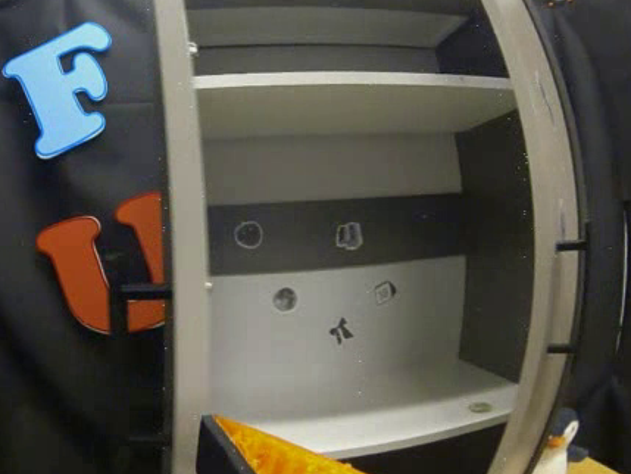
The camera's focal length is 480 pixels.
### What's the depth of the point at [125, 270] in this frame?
38 in

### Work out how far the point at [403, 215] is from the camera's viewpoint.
30 in

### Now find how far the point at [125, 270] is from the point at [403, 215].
24 in

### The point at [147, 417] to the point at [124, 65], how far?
37 in

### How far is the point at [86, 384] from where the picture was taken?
38 in

